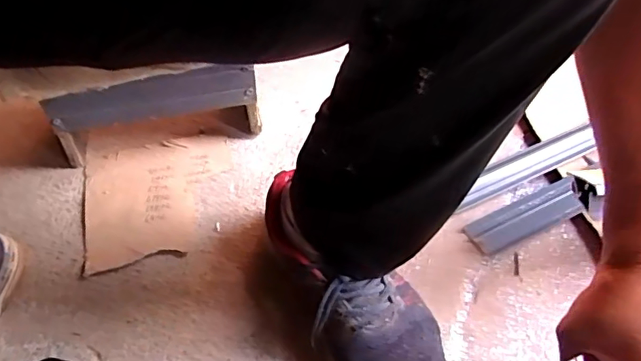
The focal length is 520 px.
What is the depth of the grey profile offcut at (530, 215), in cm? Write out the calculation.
Endpoints: (469, 239), (575, 188)
Actual size ≈ 14.1 cm
Apparent size = √((575 - 469)² + (239 - 188)²) = 118 px
Depth = focal length · actual size / apparent size = 520 · 14.1 / 118 = 62.1 cm
